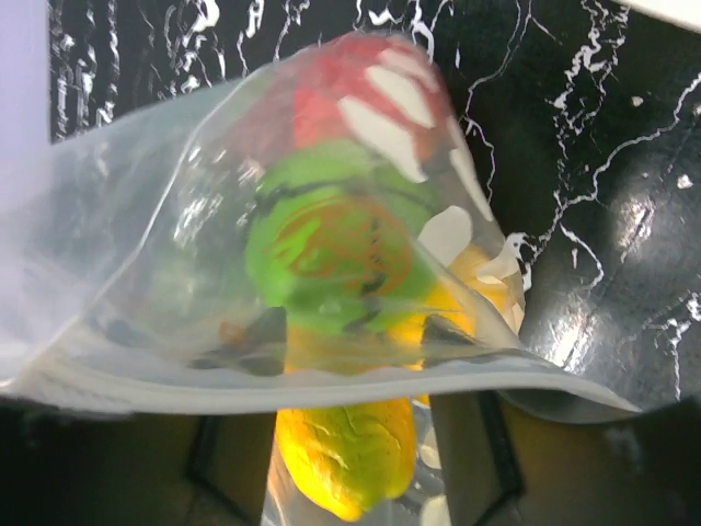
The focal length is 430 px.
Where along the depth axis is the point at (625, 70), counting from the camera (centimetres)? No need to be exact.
Approximately 22 centimetres
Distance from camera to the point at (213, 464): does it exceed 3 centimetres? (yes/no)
Yes
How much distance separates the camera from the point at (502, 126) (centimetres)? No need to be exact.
Approximately 26 centimetres
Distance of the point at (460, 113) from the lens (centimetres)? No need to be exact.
Approximately 27 centimetres
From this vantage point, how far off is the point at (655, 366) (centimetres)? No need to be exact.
Approximately 24 centimetres
